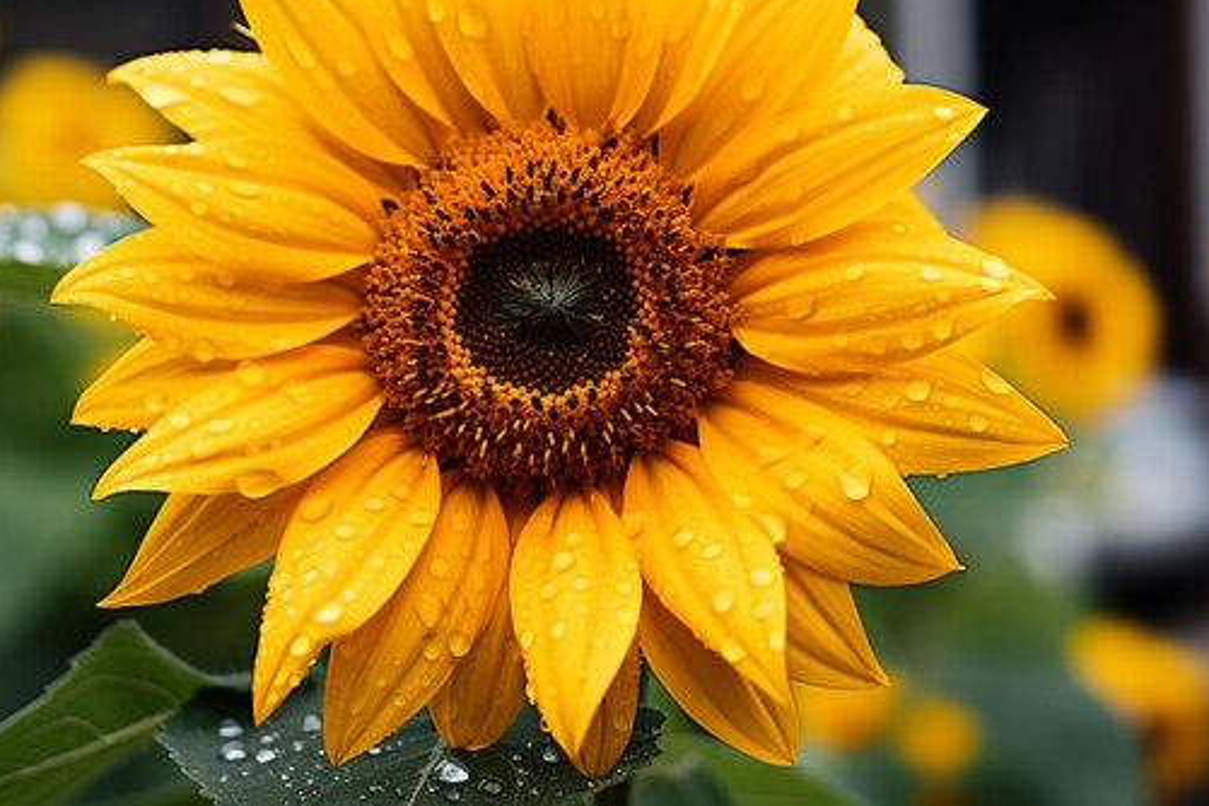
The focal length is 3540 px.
Measured in 3D, the distance from the yellow petal @ [867, 298] to the sunflower @ [548, 314] is six centimetres.
In camera coordinates, the orange pollen ring has a depth of fifty-one centimetres.
From the viewpoint of this photo, the yellow petal @ [867, 298] is forty-seven centimetres away.
Relative to the camera, the sunflower @ [548, 314] sits at a depth of fifty-one centimetres.
Measured from the camera, point [643, 462] is forty-nine centimetres away.
The Euclidean distance from the orange pollen ring @ [546, 307] to point [643, 462] measures three centimetres.
The camera's distance to point [285, 80] comes out to forty-eight centimetres.
From the lens, point [647, 184] is about fifty centimetres away.
